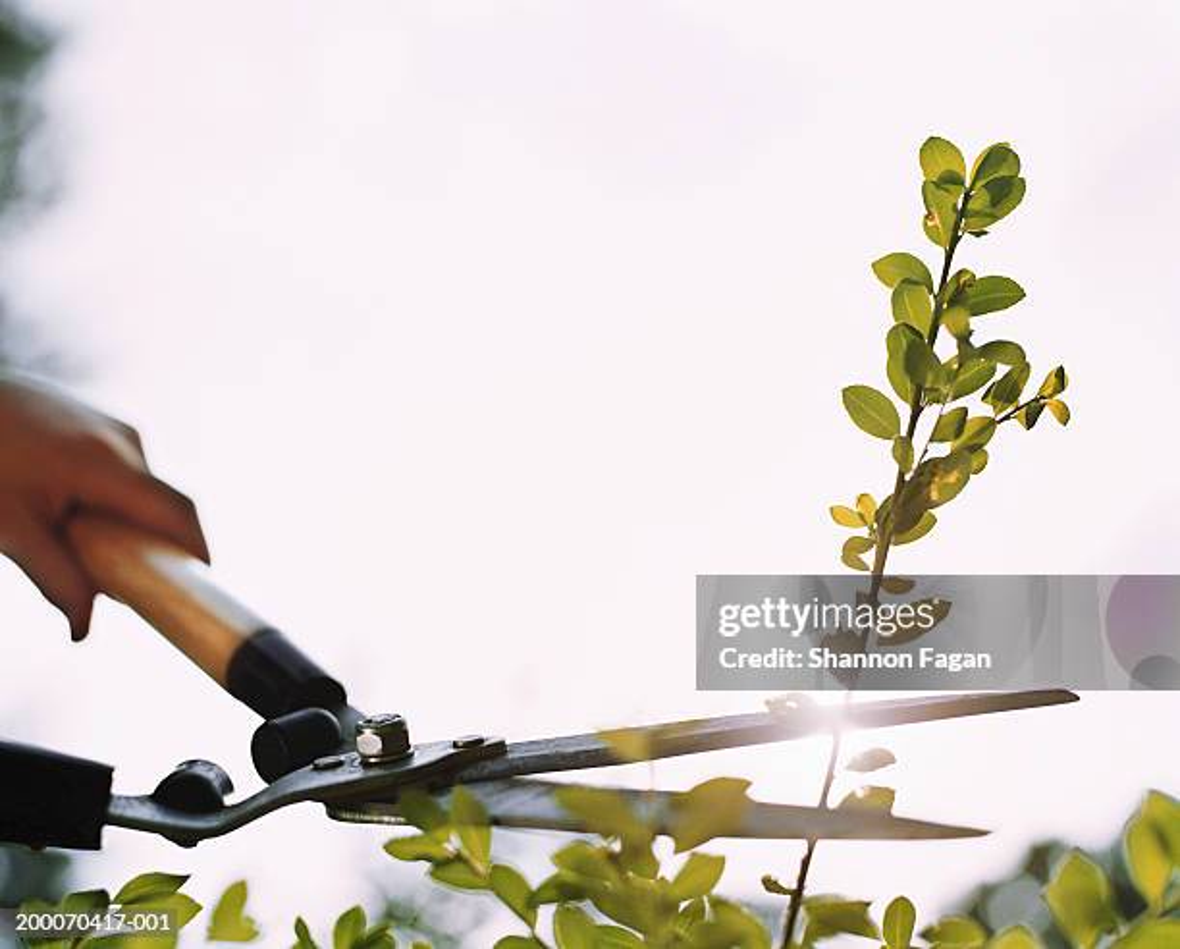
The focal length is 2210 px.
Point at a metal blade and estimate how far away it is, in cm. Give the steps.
Location: (658, 813)
Opposite edges: (328, 807), (982, 830)
Size in the image = sqrt((982 - 328)^2 + (830 - 807)^2) = 654 px
True size: about 21.8 cm
Depth = focal length * true size / size in the image = 2210 * 21.8 / 654 = 73.7 cm
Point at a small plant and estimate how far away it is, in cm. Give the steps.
Location: (947, 369)
Opposite edges: (874, 596), (986, 149)
Size in the image = sqrt((986 - 874)^2 + (596 - 149)^2) = 461 px
True size: about 14.4 cm
Depth = focal length * true size / size in the image = 2210 * 14.4 / 461 = 69.0 cm
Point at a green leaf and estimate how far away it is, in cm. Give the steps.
Location: (1148, 859)
Opposite edges: (1136, 814), (1157, 911)
Size in the image = sqrt((1157 - 1136)^2 + (911 - 814)^2) = 99 px
True size: about 2.6 cm
Depth = focal length * true size / size in the image = 2210 * 2.6 / 99 = 58.0 cm
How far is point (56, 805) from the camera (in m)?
0.957
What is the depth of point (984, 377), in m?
0.688
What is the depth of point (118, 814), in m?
0.958
